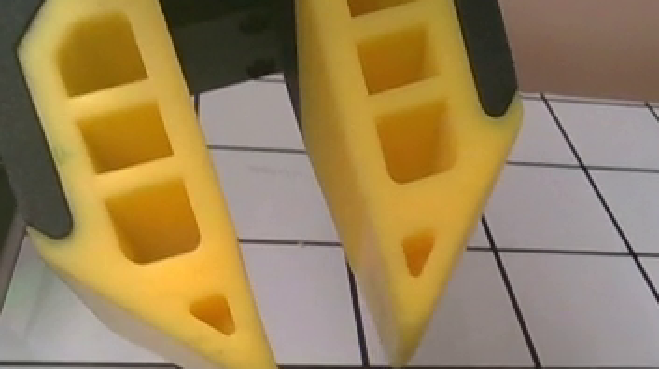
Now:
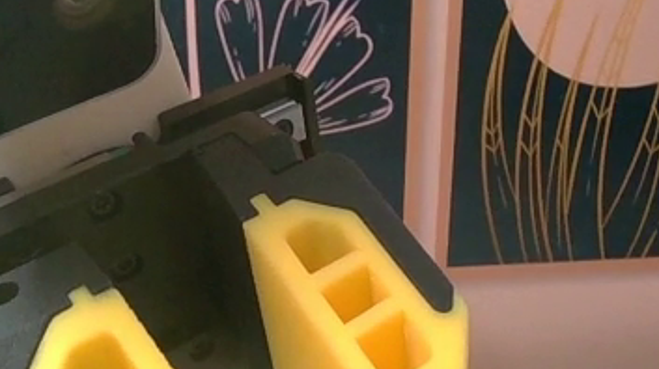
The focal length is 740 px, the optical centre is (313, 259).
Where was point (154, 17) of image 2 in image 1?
moved
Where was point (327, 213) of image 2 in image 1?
moved
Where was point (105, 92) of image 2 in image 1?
out of view
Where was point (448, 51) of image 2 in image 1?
out of view
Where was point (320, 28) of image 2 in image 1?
out of view
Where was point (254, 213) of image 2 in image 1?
moved
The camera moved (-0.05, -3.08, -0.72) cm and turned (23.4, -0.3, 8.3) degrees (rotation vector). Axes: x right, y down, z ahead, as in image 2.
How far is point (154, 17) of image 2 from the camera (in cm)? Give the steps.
Match in image 1: it moved, so can't triangulate
Depth by eye ≈ 12.8 cm
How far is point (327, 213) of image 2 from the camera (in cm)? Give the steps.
Match in image 1: it moved, so can't triangulate
Depth by eye ≈ 13.6 cm
